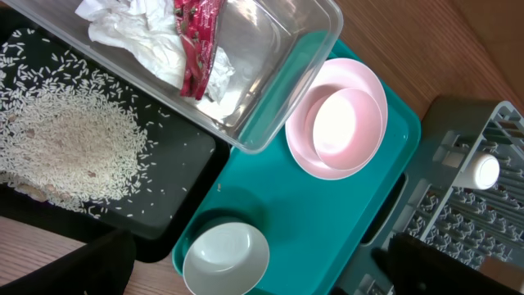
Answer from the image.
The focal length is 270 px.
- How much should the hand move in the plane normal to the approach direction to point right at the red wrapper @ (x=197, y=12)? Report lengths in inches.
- 2.8 inches to the left and 3.1 inches up
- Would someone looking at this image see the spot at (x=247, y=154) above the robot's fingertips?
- yes
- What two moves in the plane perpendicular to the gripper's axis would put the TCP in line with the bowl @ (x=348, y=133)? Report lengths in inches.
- 5.5 inches to the right and 3.9 inches down
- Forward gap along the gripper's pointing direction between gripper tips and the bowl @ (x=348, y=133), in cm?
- 33.3 centimeters
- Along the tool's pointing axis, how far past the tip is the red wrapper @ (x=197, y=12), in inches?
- 9.8 inches
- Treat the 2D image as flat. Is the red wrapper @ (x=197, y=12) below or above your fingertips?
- above
